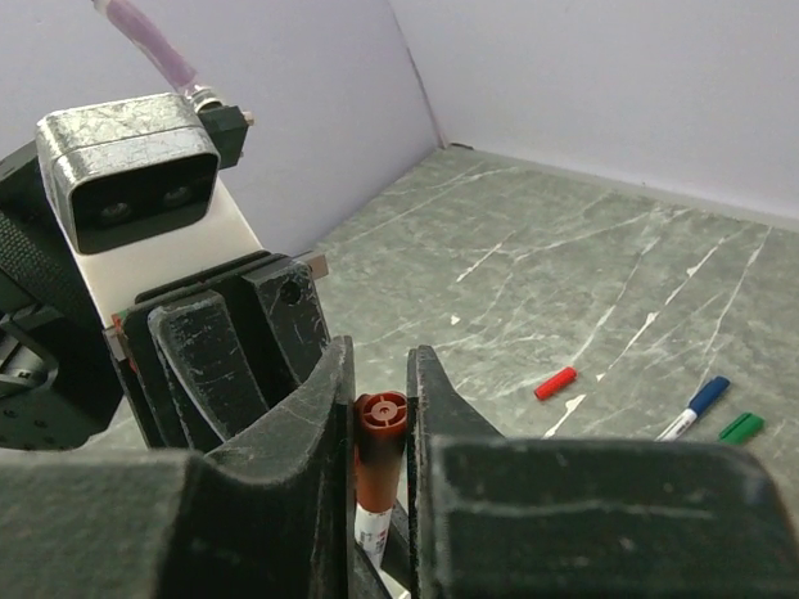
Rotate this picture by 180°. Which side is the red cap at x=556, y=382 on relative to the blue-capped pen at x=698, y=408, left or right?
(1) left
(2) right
2
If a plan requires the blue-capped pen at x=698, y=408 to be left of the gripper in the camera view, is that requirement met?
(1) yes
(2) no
2
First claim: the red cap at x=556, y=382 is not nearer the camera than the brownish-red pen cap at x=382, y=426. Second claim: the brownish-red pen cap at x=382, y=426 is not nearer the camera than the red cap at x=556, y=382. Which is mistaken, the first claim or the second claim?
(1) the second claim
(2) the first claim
1
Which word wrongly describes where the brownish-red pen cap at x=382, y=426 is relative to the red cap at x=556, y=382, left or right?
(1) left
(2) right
2
